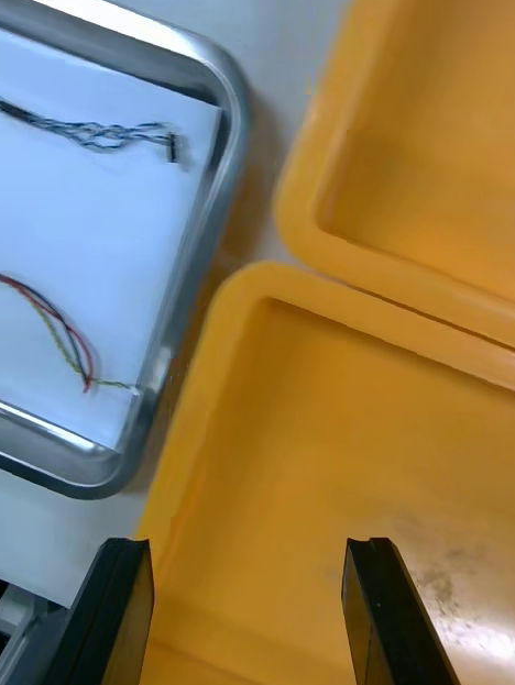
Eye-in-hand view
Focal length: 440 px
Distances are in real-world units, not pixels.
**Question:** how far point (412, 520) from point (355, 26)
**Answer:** It's about 25.6 cm.

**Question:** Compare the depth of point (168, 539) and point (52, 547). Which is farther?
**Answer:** It would be point (52, 547).

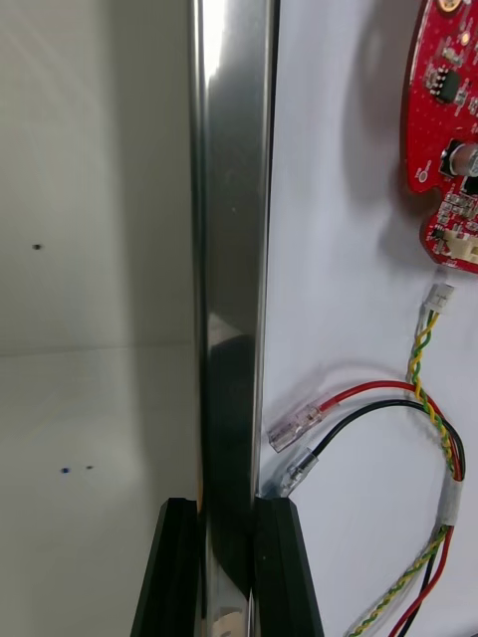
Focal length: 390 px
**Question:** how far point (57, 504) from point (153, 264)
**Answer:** It's about 7.3 cm.

